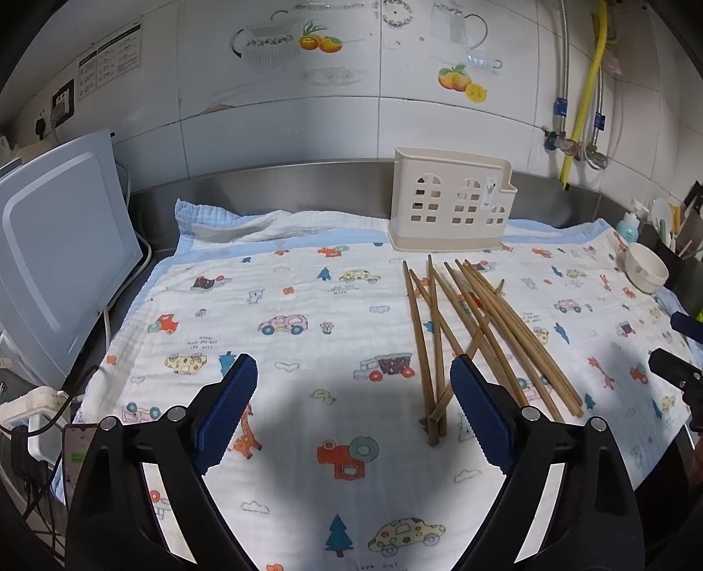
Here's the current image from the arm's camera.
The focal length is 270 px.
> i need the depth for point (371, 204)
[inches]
17.2
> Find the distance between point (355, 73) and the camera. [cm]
32.6
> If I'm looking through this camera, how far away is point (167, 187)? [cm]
36.7
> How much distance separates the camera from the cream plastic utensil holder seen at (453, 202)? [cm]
34.6
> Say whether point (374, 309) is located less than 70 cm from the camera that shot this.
Yes.
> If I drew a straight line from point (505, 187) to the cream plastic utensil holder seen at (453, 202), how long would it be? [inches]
4.6
